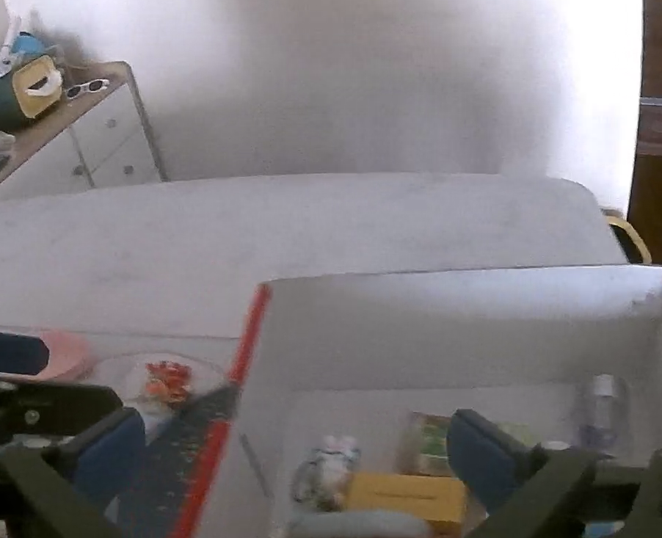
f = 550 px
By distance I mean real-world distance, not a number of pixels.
The Euclidean distance from the spot at (315, 451) to the spot at (423, 205) measures 32.8 cm.
Ranking the spot at (315, 451) and the spot at (488, 47) by depth, the farther comes out as the spot at (488, 47).
In this photo, of the spot at (72, 209) and the spot at (412, 122), the one closer to the camera is the spot at (72, 209).
As the crow flies, the spot at (488, 47) to the spot at (487, 119) is 18.0 cm.
